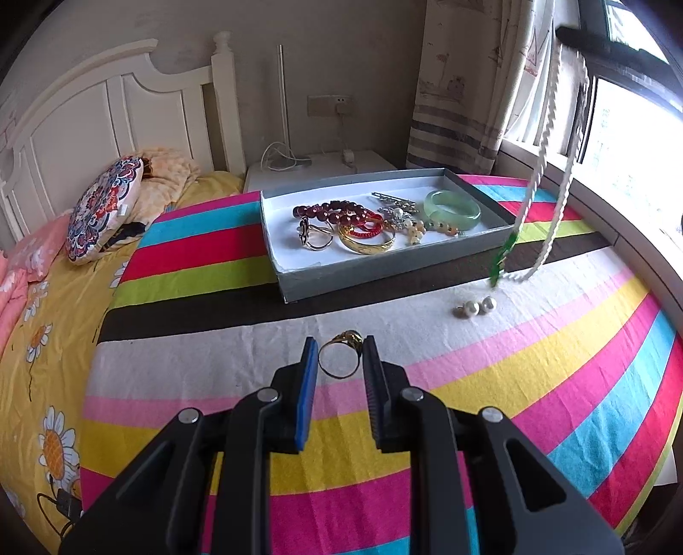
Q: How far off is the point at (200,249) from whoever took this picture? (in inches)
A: 11.0 inches.
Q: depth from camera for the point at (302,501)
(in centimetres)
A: 11.0 centimetres.
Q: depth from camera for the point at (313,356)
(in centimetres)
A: 10.9 centimetres.
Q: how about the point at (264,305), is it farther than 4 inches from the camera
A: Yes.
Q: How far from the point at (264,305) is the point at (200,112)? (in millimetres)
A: 910 millimetres.
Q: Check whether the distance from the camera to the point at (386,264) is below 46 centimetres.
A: Yes.
